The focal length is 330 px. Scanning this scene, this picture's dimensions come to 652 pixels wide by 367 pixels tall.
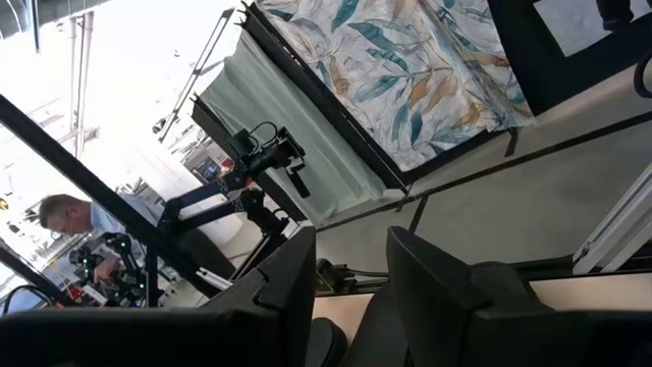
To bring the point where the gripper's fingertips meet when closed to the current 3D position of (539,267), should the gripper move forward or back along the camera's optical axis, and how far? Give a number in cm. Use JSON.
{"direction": "forward", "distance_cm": 18.0}

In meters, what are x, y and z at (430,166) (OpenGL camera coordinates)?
(0.805, 0.155, -2.602)

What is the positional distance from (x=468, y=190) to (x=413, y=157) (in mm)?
563

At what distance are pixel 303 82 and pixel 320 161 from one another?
0.884m

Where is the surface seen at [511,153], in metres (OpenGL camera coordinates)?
(1.181, 0.211, -2.110)

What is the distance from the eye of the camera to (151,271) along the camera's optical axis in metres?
0.752

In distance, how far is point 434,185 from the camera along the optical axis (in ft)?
8.420

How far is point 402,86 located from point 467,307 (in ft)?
7.710

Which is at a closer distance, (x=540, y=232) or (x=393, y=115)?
(x=540, y=232)

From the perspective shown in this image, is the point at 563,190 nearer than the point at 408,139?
Yes

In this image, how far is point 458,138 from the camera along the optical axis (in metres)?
2.345

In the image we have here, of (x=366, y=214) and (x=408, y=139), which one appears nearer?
(x=408, y=139)

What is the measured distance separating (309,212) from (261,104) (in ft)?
4.074

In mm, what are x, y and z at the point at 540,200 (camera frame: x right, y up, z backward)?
(1067, -71, -1647)

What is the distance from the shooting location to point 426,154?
254.3 cm

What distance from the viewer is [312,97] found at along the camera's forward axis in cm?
266.2

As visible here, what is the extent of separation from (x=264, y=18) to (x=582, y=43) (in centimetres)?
198.4

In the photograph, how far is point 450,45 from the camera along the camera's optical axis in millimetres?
1956

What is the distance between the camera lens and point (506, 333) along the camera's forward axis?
49 mm

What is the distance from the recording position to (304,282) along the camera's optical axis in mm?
76

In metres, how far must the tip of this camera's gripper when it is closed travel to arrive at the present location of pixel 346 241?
2.863

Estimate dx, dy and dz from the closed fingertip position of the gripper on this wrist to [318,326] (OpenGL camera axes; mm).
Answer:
(-23, -158, -305)

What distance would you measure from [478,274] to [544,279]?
263 mm

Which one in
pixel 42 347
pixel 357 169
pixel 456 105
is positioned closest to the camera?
pixel 42 347

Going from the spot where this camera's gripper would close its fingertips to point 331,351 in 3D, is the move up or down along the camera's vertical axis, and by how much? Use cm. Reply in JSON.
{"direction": "down", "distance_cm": 16.1}

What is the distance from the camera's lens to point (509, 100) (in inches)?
80.78

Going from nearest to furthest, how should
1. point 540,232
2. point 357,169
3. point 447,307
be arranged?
point 447,307 < point 540,232 < point 357,169
